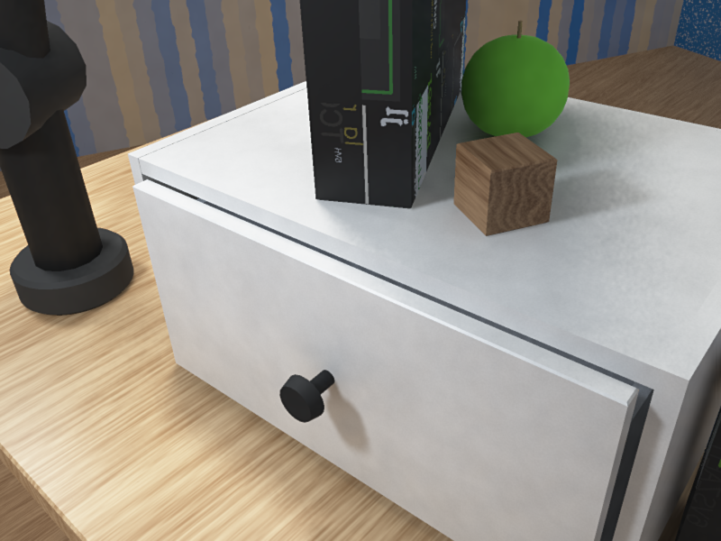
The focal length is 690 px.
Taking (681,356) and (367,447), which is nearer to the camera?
(681,356)

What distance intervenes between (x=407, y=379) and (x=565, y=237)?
0.108m

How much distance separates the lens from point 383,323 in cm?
34.4

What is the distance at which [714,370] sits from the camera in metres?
0.325

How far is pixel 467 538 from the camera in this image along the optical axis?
384mm

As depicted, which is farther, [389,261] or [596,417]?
[389,261]

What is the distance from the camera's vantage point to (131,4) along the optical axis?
2.554m

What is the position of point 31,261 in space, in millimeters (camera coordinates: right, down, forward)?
(-295, -8, 617)

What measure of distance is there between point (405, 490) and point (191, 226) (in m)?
0.203

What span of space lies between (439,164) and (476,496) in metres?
0.195

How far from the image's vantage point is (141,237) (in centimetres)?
71.5

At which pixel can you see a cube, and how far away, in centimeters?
[504,183], 33.8 centimeters

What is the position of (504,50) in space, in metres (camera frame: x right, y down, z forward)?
(0.087, -0.133, 0.417)

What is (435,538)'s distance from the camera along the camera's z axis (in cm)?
41.0

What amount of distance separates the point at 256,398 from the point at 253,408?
12mm

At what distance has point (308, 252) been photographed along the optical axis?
370 millimetres

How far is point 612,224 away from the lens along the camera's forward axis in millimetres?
358

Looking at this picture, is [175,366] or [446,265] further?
[175,366]
